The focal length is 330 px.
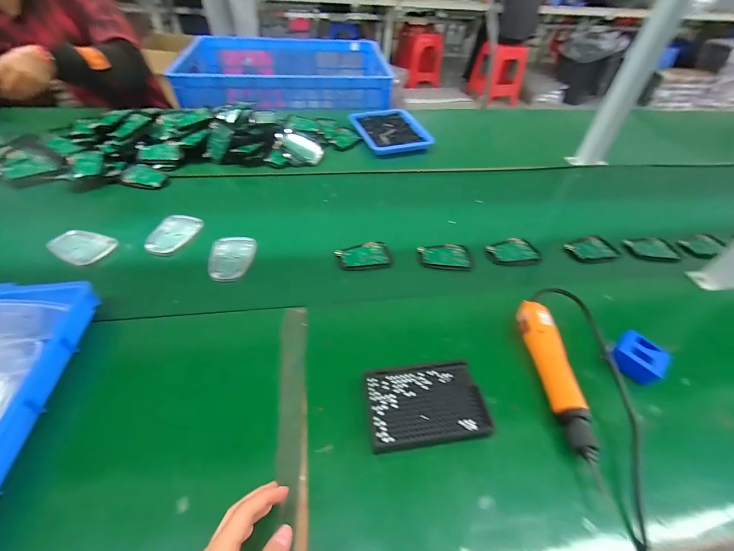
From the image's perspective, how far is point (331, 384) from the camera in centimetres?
69.2

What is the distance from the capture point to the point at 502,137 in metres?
1.006

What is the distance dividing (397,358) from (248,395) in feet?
1.029

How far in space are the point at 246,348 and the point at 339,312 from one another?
20.6cm

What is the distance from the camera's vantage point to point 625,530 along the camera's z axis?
32.9cm

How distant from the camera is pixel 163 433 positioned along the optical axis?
451mm

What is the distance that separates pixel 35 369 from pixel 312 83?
1152 millimetres

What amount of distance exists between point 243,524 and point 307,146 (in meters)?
0.762

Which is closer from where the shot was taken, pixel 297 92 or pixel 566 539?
pixel 566 539

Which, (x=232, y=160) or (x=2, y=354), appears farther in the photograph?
(x=232, y=160)

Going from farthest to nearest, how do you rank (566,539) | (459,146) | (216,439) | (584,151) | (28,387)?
1. (459,146)
2. (584,151)
3. (216,439)
4. (28,387)
5. (566,539)

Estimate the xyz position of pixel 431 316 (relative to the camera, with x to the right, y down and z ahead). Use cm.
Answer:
(14.3, 8.9, 72.9)

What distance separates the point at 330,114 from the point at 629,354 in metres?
0.916

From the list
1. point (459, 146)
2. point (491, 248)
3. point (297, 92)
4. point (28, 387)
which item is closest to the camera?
point (28, 387)

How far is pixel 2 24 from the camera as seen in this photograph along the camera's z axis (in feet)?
3.164

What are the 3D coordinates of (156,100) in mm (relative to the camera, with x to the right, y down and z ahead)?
(-828, -686, 1302)

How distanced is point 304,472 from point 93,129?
0.891m

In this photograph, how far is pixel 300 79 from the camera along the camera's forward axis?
1161 millimetres

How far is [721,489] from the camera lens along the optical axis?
1.759ft

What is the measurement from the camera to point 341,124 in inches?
37.67

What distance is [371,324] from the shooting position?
729 mm

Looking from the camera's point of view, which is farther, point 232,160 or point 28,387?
point 232,160

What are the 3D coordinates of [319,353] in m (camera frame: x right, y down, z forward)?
(-0.100, 0.163, 0.693)
